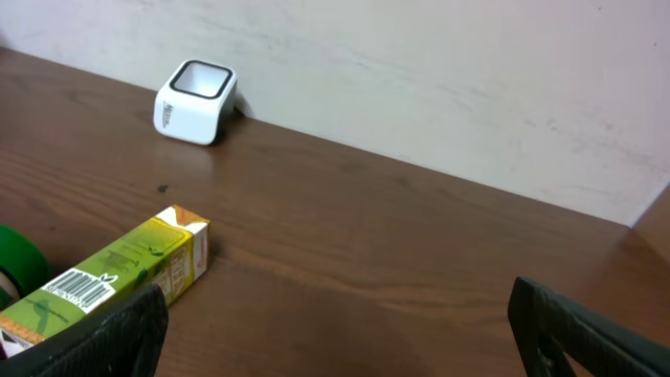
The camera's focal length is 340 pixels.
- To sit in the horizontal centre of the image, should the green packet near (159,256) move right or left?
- right
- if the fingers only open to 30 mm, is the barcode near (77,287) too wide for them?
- no
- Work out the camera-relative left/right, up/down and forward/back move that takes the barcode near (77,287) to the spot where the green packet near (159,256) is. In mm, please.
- 29 mm right, 11 mm up, 36 mm forward
